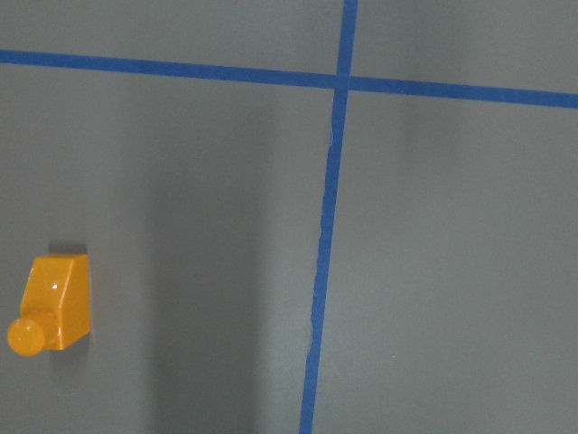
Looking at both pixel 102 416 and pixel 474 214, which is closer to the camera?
pixel 474 214

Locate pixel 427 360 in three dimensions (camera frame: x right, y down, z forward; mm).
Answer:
(105, 110, 319)

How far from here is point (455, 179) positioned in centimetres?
30.4

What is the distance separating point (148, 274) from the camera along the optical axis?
1.065 ft

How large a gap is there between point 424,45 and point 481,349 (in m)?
0.228

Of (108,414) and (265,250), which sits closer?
(265,250)

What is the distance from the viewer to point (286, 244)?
0.316 metres

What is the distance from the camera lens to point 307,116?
1.003 ft

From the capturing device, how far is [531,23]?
0.291m

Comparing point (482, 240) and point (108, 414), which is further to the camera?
point (108, 414)

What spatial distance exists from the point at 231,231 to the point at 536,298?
0.233 meters

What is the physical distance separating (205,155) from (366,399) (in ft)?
0.735

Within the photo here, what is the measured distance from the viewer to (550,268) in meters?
0.307

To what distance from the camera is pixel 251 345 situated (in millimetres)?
326

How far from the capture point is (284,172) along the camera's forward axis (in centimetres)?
31.1

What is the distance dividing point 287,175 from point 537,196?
0.598 feet

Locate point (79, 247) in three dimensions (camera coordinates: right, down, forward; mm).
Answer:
(-165, 25, 325)

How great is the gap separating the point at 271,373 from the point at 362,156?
18.1cm

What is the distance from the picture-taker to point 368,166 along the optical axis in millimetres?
307

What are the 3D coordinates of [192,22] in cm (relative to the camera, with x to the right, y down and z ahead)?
(-7.1, -14.1, 30.4)

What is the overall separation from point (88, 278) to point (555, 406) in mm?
374
